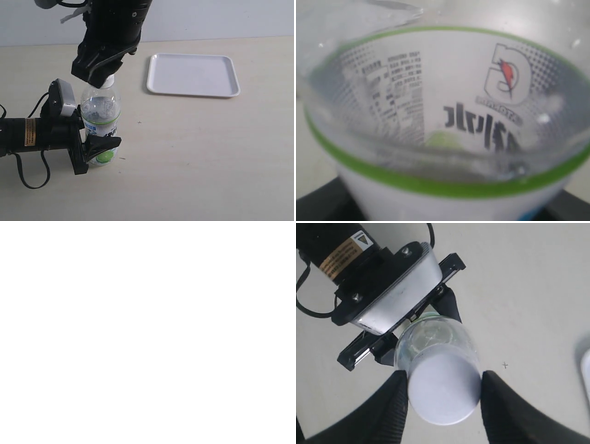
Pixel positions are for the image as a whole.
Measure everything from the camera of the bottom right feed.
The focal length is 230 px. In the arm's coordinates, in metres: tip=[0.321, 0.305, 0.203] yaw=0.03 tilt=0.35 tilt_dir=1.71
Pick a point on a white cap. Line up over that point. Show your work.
White cap: pixel (443, 388)
Where the gripper would land: (446, 346)
Offset right in the picture ≈ -0.001 m
Offset up in the picture ≈ 0.006 m (as if seen from straight overhead; perspective puts the point's pixel below the landing spot)
Picture right, in the arm's axes = (cos(yaw), sin(yaw)) = (cos(0.03), sin(0.03)) = (1.000, 0.030)
Picture up, in the arm's axes = (-sin(yaw), cos(yaw)) = (-0.030, 1.000)
Move = offset right · picture right + offset up · picture up = -0.001 · (1.000, 0.030) + 0.006 · (-0.030, 1.000) = (-0.001, 0.006) m
Goal = tip + move = (0.321, 0.305) + (-0.001, 0.006) = (0.320, 0.311) m
Distance to move = √((-0.001)² + 0.006²) = 0.006 m
Lined up before moving (within 0.02 m)? 0.006 < 0.02, so yes
